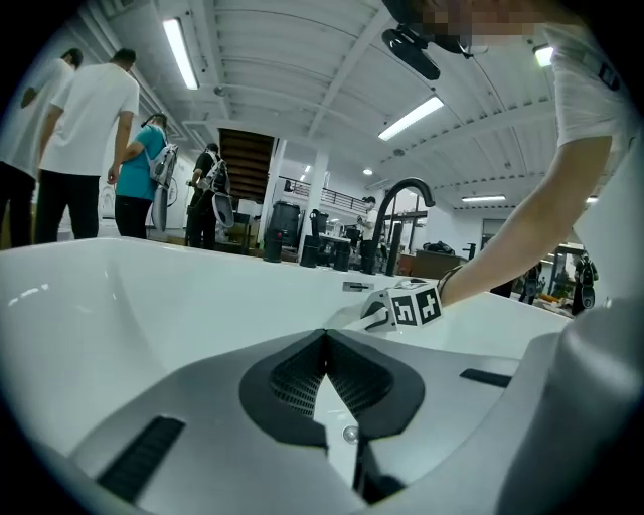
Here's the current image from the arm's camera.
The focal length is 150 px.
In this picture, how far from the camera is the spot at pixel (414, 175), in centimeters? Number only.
326.5
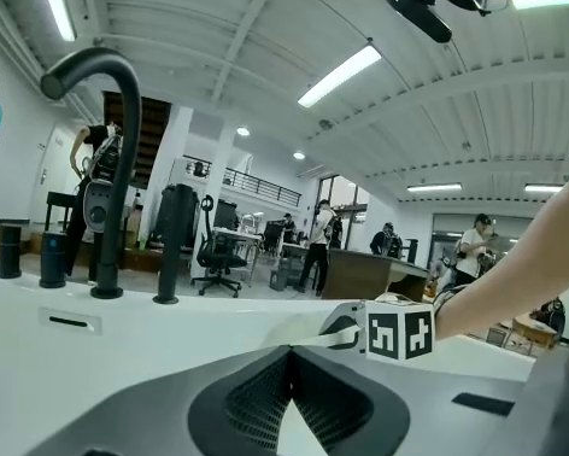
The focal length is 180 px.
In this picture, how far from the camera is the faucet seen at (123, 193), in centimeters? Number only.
21.4
